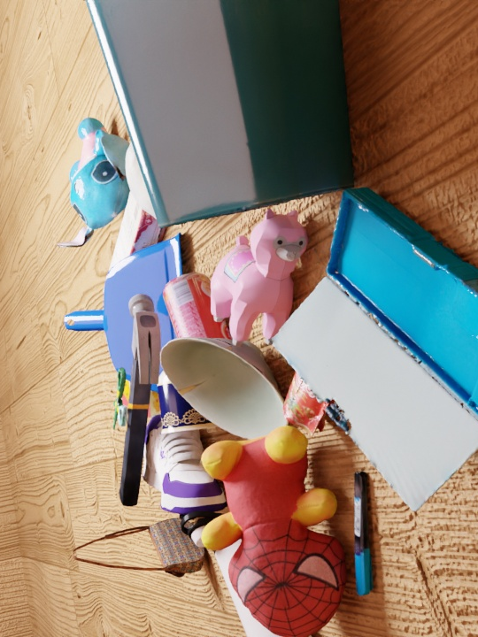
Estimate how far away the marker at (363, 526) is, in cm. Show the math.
Edges: (359, 471), (364, 595)
Real size across the view ≈ 12.2 cm
Apparent size = √((364 - 359)² + (595 - 471)²) = 124 px
Focal length ≈ 810 px
Depth = focal length · real size / apparent size = 810 · 12.2 / 124 = 79.7 cm
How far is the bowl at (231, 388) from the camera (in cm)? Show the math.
Edges: (161, 350), (286, 424)
Real size across the view ≈ 17.0 cm
Apparent size = √((286 - 161)² + (424 - 350)²) = 145 px
Depth = focal length · real size / apparent size = 810 · 17.0 / 145 = 95.0 cm
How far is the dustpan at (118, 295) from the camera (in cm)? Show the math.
Edges: (82, 331), (179, 234)
Real size across the view ≈ 20.6 cm
Apparent size = √((179 - 82)² + (331 - 234)²) = 137 px
Depth = focal length · real size / apparent size = 810 · 20.6 / 137 = 121.8 cm
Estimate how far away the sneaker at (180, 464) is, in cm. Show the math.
Edges: (158, 425), (195, 513)
Real size across the view ≈ 13.3 cm
Apparent size = √((195 - 158)² + (513 - 425)²) = 95 px
Depth = focal length · real size / apparent size = 810 · 13.3 / 95 = 113.4 cm
